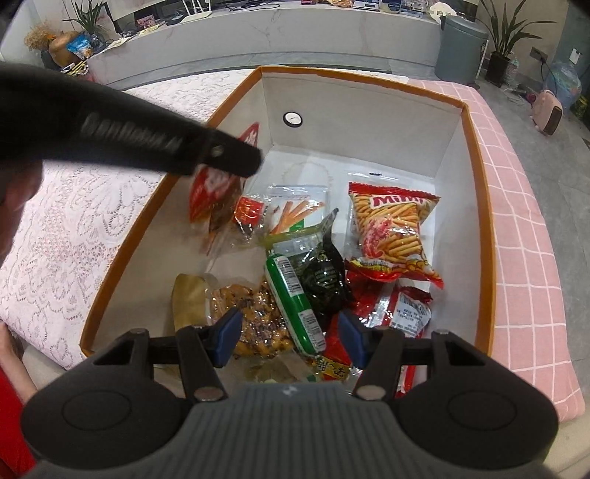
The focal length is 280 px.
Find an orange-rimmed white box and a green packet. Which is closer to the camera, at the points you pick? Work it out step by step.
Orange-rimmed white box: at (369, 79), depth ≈ 21.9 cm
Green packet: at (295, 313), depth ≈ 19.7 cm
Depths: 19.7 < 21.9
Closer to the camera: green packet
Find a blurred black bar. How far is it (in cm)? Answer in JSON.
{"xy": [236, 158], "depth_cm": 11.9}
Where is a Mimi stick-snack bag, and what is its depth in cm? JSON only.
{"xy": [395, 228], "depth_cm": 19.5}
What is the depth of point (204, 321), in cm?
21.3
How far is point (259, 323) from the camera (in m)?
0.212
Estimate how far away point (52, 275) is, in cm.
28.0
